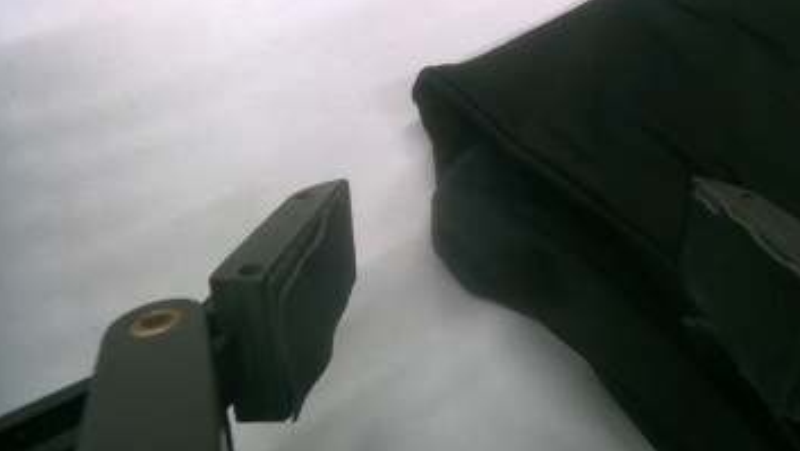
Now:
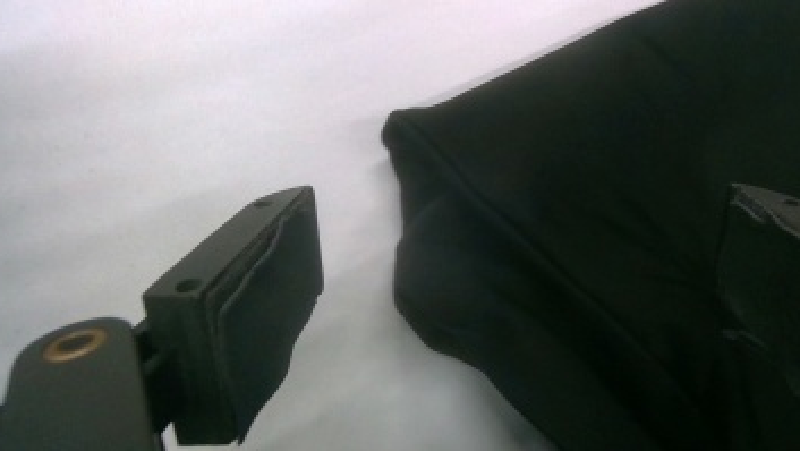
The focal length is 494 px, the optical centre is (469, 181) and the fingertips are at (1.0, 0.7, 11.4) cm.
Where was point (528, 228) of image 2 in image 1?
[565, 168]
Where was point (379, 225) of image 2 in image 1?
[413, 180]
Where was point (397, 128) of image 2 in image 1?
[429, 83]
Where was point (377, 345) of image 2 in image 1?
[418, 292]
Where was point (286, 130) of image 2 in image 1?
[319, 95]
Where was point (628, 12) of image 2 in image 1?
out of view
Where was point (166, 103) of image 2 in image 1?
[203, 76]
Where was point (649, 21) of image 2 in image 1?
out of view
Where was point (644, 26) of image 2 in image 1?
out of view
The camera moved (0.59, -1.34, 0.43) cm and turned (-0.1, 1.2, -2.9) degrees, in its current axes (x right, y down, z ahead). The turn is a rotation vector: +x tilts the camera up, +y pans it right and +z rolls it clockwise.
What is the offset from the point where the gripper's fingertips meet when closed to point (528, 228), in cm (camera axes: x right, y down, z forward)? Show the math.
Match in image 1: (565, 168)
Lens distortion: small
Corrected for the turn = (565, 168) rotated by (0.1, -1.2, 2.9) degrees = (555, 172)
Parallax in y = 172 − 228 = -56 px
Pixels from centre = 172 − 181 = -9 px
Depth = (focal length × move down − pixels from centre × move ahead) / parallax = (494 × (-1.34) − (-9) × 0.43) / (-56) = (-661.96 − (-3.87)) / (-56) = -658.09 / (-56) = 11.8 cm
Right of the camera = (x − centre x) × depth / focal length = (528 − 469) × 11.8 / 494 = 1.4 cm
Down from the camera = (y − centre y) × depth / focal length = (228 − 181) × 11.8 / 494 = 1.1 cm
Offset = (right, down, depth) − fingertips = (1.4, 1.1, 11.8) − (1.0, 0.7, 11.4) = (0.4, 0.4, 0.4) cm
Between the fingers? yes
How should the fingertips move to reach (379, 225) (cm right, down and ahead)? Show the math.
Match in image 1: (413, 180)
Lens distortion: small
Corrected for the turn = (413, 180) rotated by (0.1, -1.2, 2.9) degrees = (403, 176)
Parallax in y = 176 − 225 = -49 px
Pixels from centre = 176 − 181 = -5 px
Depth = (focal length × move down − pixels from centre × move ahead) / parallax = (494 × (-1.34) − (-5) × 0.43) / (-49) = (-661.96 − (-2.15)) / (-49) = -659.81 / (-49) = 13.5 cm
Right of the camera = (x − centre x) × depth / focal length = (379 − 469) × 13.5 / 494 = -2.5 cm
Down from the camera = (y − centre y) × depth / focal length = (225 − 181) × 13.5 / 494 = 1.2 cm
Offset = (right, down, depth) − fingertips = (-2.5, 1.2, 13.5) − (1.0, 0.7, 11.4) = (-3.5, 0.5, 2.1) cm
Between the fingers? no
